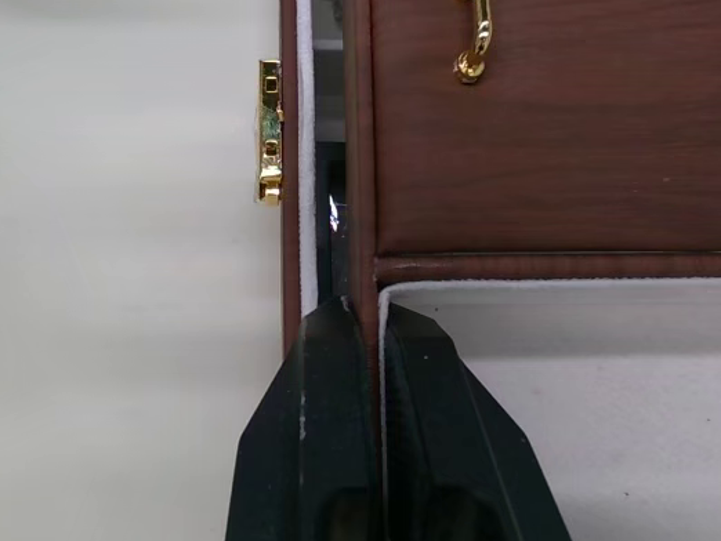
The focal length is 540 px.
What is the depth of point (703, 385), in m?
0.11
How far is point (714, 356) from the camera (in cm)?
10.9
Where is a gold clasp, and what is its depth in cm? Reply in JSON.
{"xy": [270, 174], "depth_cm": 11.0}
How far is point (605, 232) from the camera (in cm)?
8.8
